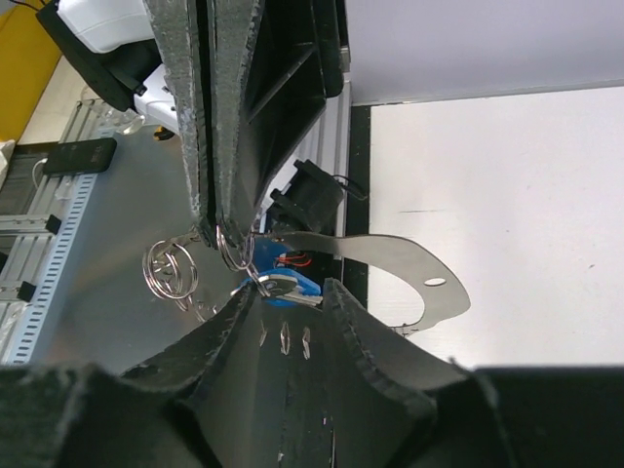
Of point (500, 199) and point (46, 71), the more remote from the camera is point (46, 71).
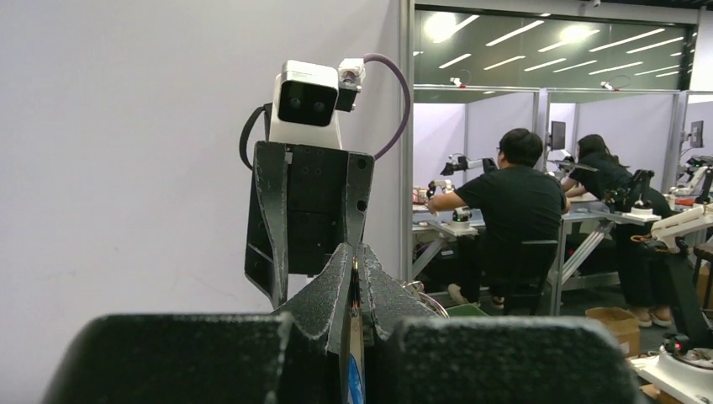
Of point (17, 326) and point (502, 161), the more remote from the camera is point (502, 161).
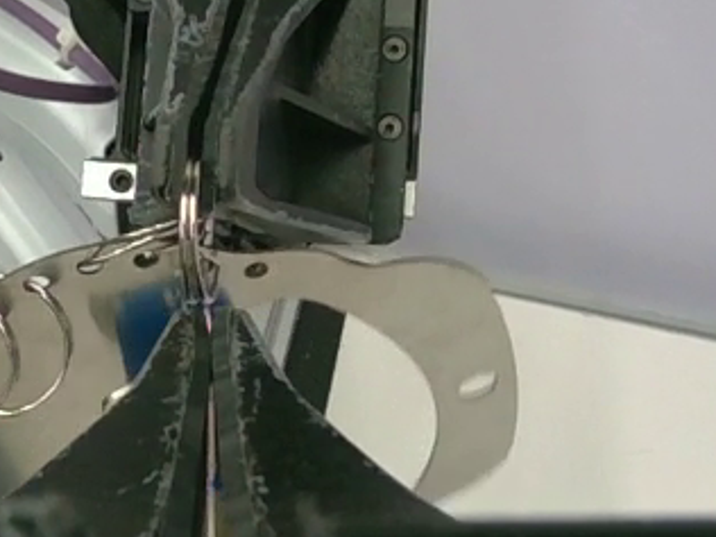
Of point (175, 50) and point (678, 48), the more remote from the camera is point (678, 48).
